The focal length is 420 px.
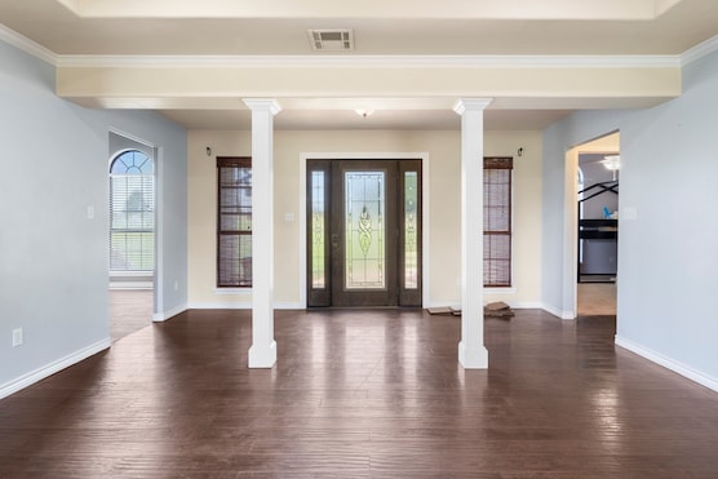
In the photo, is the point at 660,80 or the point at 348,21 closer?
the point at 348,21

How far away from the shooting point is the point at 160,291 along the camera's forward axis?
5.32 m

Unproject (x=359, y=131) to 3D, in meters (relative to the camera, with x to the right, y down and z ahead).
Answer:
(0.01, -1.54, 5.90)

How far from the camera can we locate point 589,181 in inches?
354

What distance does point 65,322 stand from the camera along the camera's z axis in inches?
141

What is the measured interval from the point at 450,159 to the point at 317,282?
2.61 meters

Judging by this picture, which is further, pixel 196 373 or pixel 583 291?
pixel 583 291

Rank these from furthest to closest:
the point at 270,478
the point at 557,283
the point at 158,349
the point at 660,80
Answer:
the point at 557,283, the point at 158,349, the point at 660,80, the point at 270,478

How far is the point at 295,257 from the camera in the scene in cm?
602

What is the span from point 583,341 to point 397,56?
3430 millimetres

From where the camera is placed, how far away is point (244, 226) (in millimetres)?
6086

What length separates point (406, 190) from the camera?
5.99 meters

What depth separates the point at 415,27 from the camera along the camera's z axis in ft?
9.48

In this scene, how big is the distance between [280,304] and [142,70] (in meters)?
3.58

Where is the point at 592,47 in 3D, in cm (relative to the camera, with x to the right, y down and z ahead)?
(179, -148, 318)

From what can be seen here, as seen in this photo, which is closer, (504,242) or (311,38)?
(311,38)

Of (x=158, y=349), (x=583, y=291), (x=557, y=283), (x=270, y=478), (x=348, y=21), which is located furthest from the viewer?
(x=583, y=291)

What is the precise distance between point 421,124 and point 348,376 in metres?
3.55

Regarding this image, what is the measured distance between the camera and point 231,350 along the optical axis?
4079 mm

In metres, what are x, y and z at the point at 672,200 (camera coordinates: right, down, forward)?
(2.67, -0.33, 3.52)

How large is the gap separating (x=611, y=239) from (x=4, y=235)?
972 centimetres

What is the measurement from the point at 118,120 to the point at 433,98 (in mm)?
3213

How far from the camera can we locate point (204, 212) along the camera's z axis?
6032 millimetres
